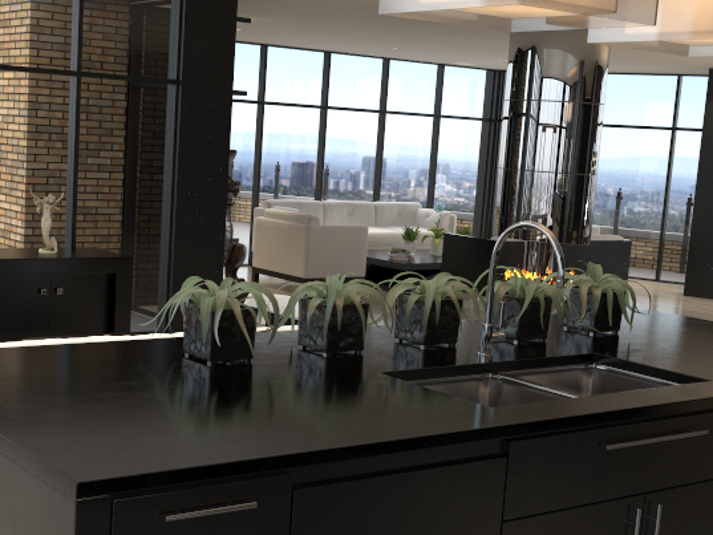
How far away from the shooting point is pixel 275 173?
1483 centimetres

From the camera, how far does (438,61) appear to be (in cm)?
1593

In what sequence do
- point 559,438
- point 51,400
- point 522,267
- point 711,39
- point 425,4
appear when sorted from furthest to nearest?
point 522,267 > point 711,39 > point 425,4 > point 559,438 > point 51,400

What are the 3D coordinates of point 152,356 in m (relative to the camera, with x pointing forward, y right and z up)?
(3.15, -0.56, -0.24)

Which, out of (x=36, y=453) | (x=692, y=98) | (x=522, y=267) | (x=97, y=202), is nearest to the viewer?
(x=36, y=453)

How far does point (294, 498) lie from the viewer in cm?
231

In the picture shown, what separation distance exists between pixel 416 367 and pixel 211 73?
21.2 feet

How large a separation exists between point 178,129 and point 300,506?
7196 millimetres

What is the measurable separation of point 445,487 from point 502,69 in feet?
48.6

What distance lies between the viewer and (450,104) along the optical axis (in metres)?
16.6

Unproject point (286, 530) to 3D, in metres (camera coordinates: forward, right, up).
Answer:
(2.31, -0.14, -0.52)

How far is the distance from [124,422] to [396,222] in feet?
43.8

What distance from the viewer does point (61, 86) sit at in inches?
341

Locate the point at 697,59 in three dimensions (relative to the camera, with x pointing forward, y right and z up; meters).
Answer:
(13.17, 3.69, 2.26)

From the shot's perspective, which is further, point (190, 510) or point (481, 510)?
point (481, 510)

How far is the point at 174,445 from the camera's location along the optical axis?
229 centimetres

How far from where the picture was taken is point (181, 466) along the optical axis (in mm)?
2147

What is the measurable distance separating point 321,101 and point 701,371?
1195cm

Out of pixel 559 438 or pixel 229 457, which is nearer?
pixel 229 457

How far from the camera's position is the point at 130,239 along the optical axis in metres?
9.18

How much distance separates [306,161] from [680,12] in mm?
11540

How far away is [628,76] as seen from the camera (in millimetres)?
16152

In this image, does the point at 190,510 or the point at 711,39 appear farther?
the point at 711,39
